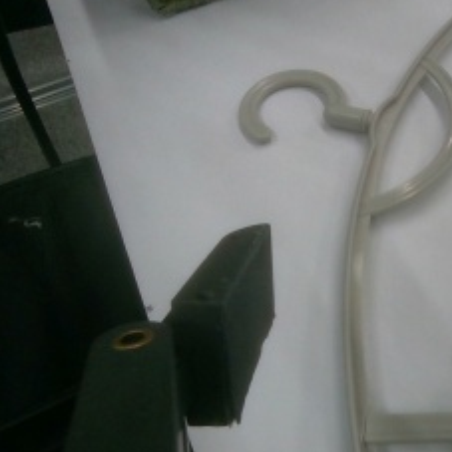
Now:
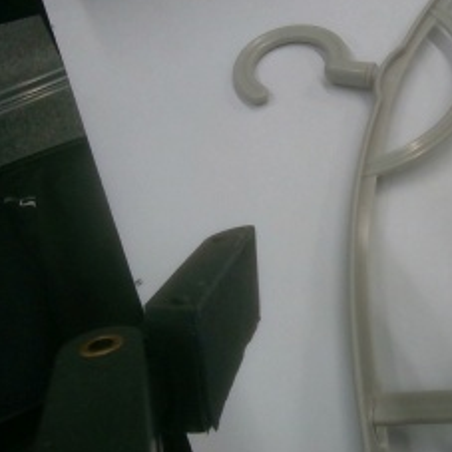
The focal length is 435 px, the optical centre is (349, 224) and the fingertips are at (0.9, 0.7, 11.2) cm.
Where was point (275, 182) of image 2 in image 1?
[277, 217]
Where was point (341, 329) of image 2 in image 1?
[336, 355]
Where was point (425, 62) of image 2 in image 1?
[415, 109]
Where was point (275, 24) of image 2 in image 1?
[279, 68]
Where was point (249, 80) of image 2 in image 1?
[254, 120]
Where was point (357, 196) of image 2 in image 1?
[352, 233]
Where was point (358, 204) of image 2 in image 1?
[353, 241]
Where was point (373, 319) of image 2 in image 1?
[365, 347]
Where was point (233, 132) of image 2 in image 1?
[238, 168]
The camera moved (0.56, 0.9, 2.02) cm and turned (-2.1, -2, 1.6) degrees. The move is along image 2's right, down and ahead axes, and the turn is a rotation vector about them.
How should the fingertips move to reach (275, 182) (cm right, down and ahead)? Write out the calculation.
Match in image 1: (277, 217)
Lens distortion: small
With the camera's turn undone = (277, 217) rotated by (2.1, 2, -1.6) degrees = (292, 203)
Parallax in y = 203 - 182 = 21 px
Pixels from centre = 203 - 224 = -21 px
Depth = (focal length × move down - pixels from centre × move ahead) / parallax = (435 × 0.9 - (-21) × 2.02) / 21 = (391.5 - (-42.42)) / 21 = 433.92 / 21 = 20.7 cm
Right of the camera = (x - centre x) × depth / focal length = (275 - 349) × 20.7 / 435 = -3.5 cm
Down from the camera = (y - centre y) × depth / focal length = (182 - 224) × 20.7 / 435 = -2.0 cm
Offset = (right, down, depth) - fingertips = (-3.5, -2.0, 20.7) - (0.9, 0.7, 11.2) = (-4.4, -2.7, 9.5) cm
Between the fingers? no
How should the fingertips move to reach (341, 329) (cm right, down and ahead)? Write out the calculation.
Match in image 1: (336, 355)
Lens distortion: small
With the camera's turn undone = (336, 355) rotated by (2.1, 2, -1.6) degrees = (355, 338)
Parallax in x = 355 - 341 = 14 px
Pixels from centre = 355 - 349 = 6 px
Depth = (focal length × move right - pixels from centre × move ahead) / parallax = (435 × 0.56 - 6 × 2.02) / 14 = (243.6 - 12.12) / 14 = 231.48 / 14 = 16.5 cm
Right of the camera = (x - centre x) × depth / focal length = (341 - 349) × 16.5 / 435 = -0.3 cm
Down from the camera = (y - centre y) × depth / focal length = (329 - 224) × 16.5 / 435 = 4.0 cm
Offset = (right, down, depth) - fingertips = (-0.3, 4.0, 16.5) - (0.9, 0.7, 11.2) = (-1.2, 3.3, 5.3) cm
Between the fingers? no
